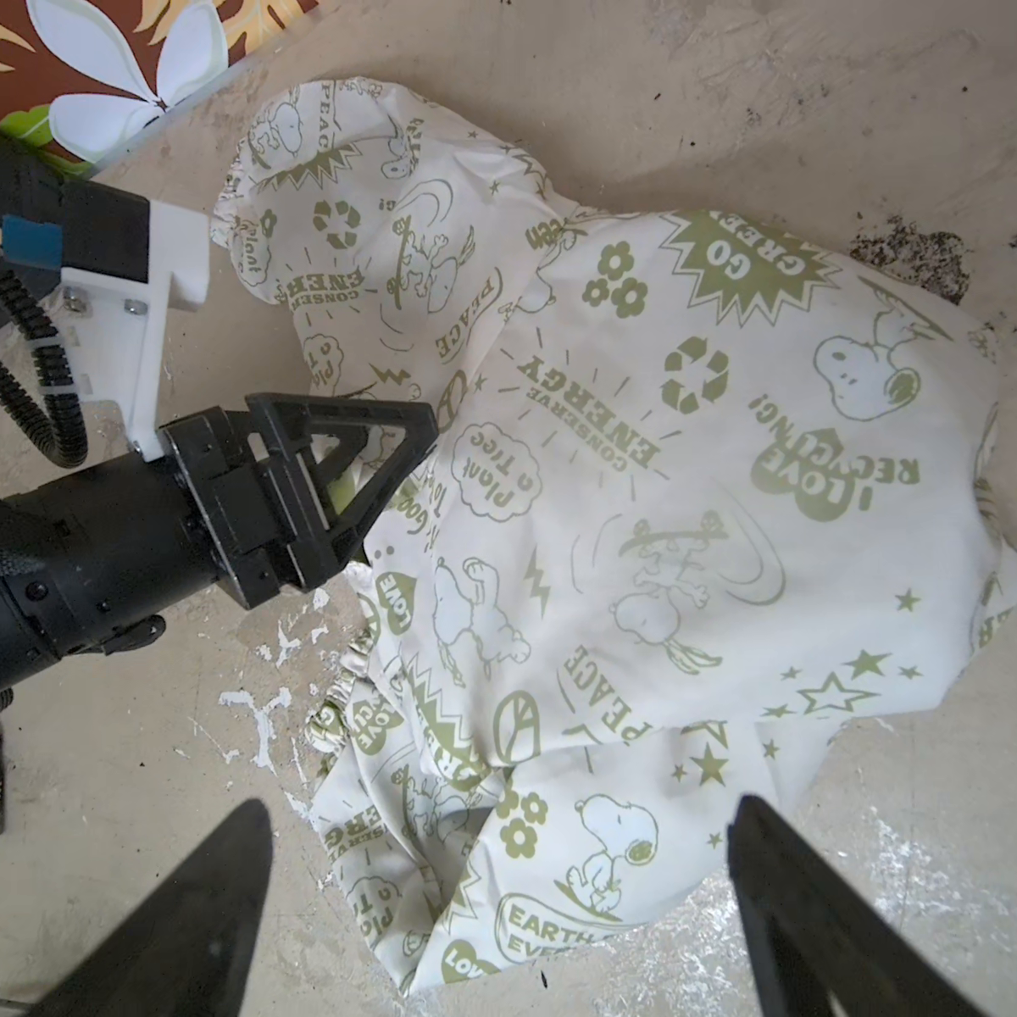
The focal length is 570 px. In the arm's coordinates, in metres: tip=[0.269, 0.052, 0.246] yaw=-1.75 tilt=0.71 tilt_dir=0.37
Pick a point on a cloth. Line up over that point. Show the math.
Cloth: pixel (694, 559)
Where the gripper would land: (642, 694)
Gap right in the picture ≈ 0.019 m
Gap up in the picture ≈ 0.048 m
Picture right, in the arm's axes = (cos(yaw), sin(yaw)) = (cos(-1.75), sin(-1.75)) = (-0.178, -0.984)
Picture up, in the arm's axes = (-sin(yaw), cos(yaw)) = (0.984, -0.178)
Move = gap right * picture right + gap up * picture up = 0.019 * (-0.178, -0.984) + 0.048 * (0.984, -0.178) = (0.044, -0.027) m
New position = tip + move = (0.269, 0.052) + (0.044, -0.027) = (0.313, 0.025) m
Distance to move = sqrt(0.044^2 + (-0.027)^2) = 0.052 m
Lined up already (within 0.02 m)? 0.052 >= 0.02, so no
